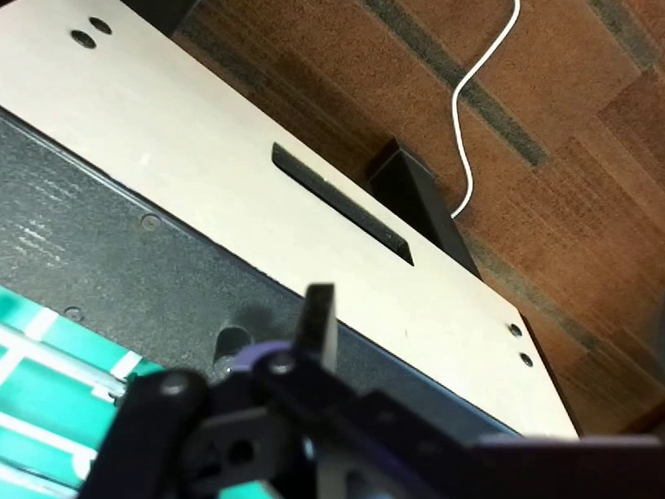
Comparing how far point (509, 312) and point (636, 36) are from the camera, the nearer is point (509, 312).
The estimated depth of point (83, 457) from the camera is 0.73 m.
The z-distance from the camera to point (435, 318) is 0.64 m.
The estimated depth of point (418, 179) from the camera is 1.34 m.
